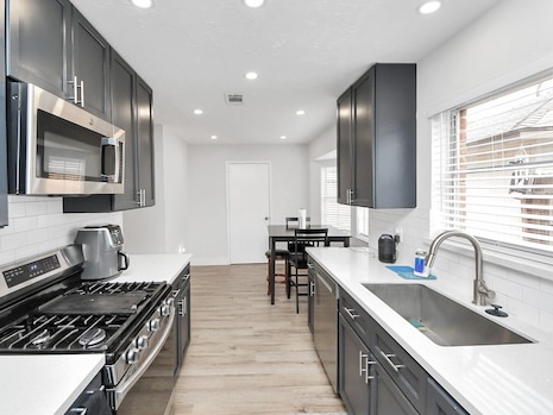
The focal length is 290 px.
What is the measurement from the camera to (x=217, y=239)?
5.81 meters

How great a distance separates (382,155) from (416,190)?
1.23ft

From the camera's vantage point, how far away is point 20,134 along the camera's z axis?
0.92 m

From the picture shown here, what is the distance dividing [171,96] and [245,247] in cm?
371

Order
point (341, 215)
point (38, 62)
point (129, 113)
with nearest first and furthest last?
point (38, 62) < point (129, 113) < point (341, 215)

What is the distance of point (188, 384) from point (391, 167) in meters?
2.28

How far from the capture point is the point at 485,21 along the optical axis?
5.18ft

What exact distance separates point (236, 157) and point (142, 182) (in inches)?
139

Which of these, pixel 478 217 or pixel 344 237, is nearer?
pixel 478 217

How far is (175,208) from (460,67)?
4.01 meters

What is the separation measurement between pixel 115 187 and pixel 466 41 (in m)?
2.19

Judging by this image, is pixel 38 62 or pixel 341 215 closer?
pixel 38 62

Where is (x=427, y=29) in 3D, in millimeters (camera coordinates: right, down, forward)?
(862, -1038, 1719)

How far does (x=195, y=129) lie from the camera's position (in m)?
4.20

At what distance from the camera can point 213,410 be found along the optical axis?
6.77ft

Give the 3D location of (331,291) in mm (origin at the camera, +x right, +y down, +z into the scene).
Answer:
(382, 607, 2229)

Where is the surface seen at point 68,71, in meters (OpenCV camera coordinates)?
(-1.01, -0.66, 1.30)

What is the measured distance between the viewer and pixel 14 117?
918 mm

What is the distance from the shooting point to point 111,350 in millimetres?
1077

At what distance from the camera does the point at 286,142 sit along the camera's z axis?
5.76m

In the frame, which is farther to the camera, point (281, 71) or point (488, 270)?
point (281, 71)

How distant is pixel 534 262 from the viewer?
56.7 inches

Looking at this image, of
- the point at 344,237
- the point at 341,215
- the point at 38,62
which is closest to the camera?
the point at 38,62
